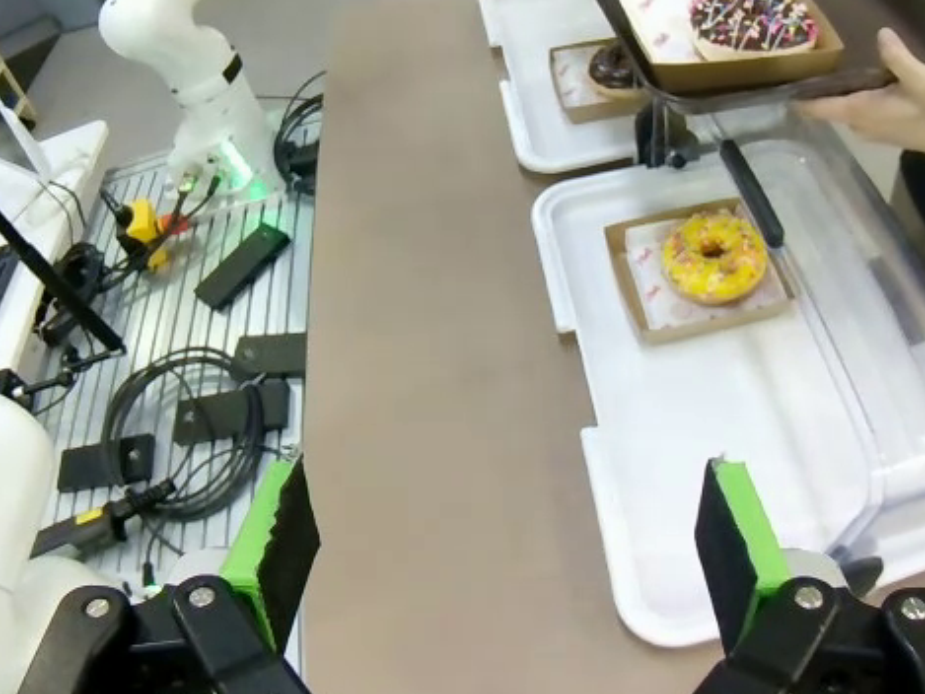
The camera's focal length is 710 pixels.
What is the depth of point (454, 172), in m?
0.804
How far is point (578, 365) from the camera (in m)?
0.609
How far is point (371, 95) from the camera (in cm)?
94.7
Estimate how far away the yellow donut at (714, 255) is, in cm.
64.1
